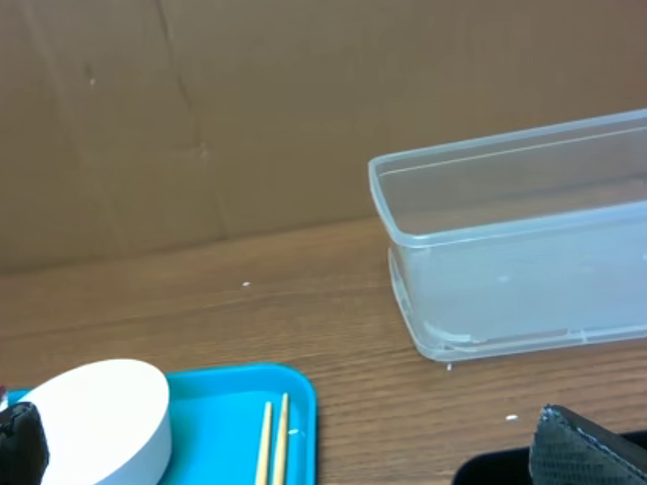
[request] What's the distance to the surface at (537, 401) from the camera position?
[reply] About 33 cm
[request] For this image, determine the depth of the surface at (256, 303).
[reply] About 50 cm
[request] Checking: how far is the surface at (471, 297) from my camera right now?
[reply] About 36 cm
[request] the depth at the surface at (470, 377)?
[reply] About 36 cm
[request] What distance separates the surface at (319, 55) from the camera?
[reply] About 55 cm
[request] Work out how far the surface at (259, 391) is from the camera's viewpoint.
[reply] About 38 cm
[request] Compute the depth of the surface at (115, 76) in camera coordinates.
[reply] About 56 cm
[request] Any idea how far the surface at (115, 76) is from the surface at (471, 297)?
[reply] About 45 cm
